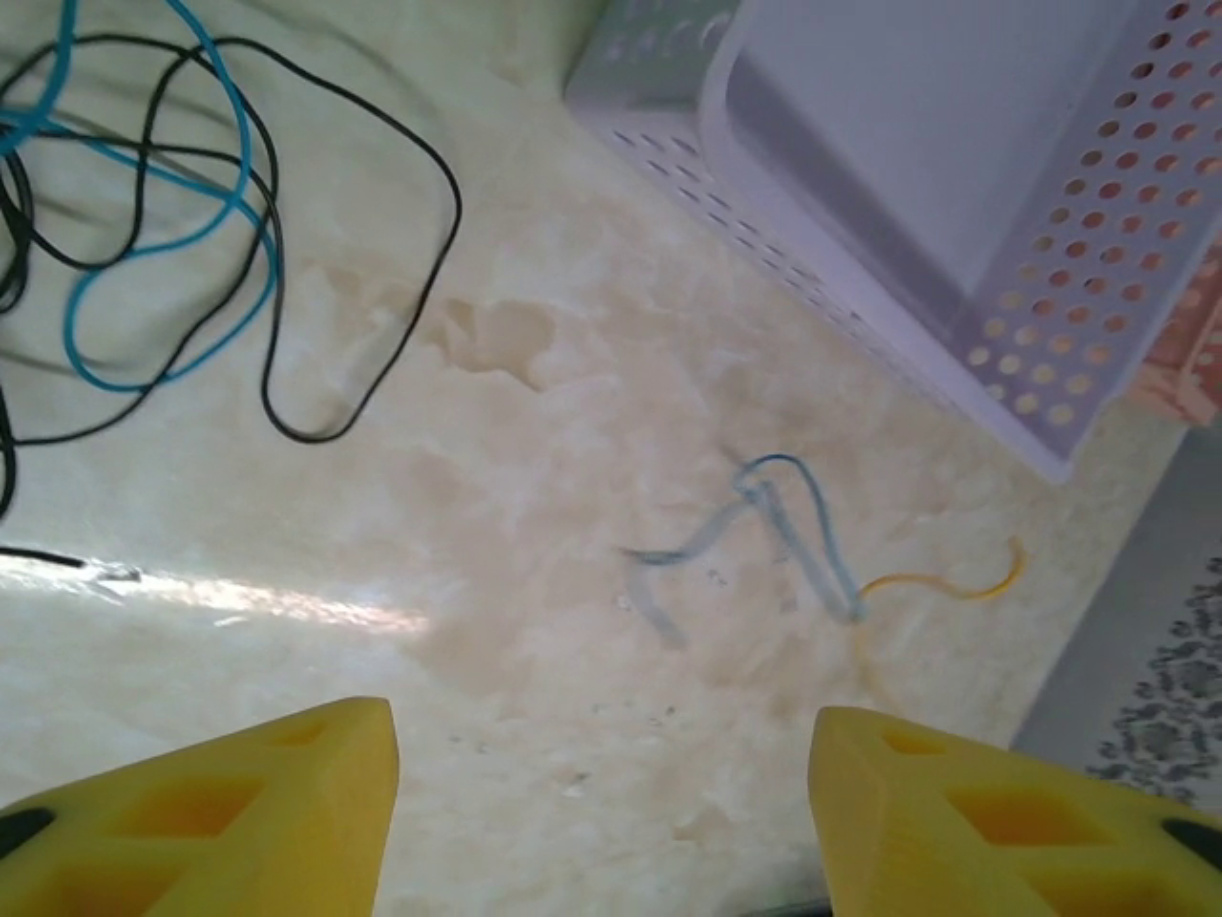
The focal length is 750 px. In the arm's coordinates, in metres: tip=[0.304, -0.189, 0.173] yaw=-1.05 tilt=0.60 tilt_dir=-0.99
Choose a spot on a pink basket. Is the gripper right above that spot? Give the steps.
Pink basket: at (1177, 383)
Going straight down, the gripper lands at: (292, 396)
Gap right in the image: about 0.366 m
Gap up in the image: about -0.036 m
Image right, in the arm's axes = (cos(yaw), sin(yaw)) = (cos(-1.05), sin(-1.05)) = (0.498, -0.867)
Image up, in the arm's axes = (-sin(yaw), cos(yaw)) = (0.867, 0.498)
Move = gap right * image right + gap up * image up = 0.366 * (0.498, -0.867) + (-0.036) * (0.867, 0.498) = (0.151, -0.335) m
Target = tip + move = (0.304, -0.189) + (0.151, -0.335) = (0.455, -0.524) m
Distance to move = sqrt(0.151^2 + (-0.335)^2) = 0.367 m
Lined up (within 0.02 m)? 0.367 >= 0.02, so no
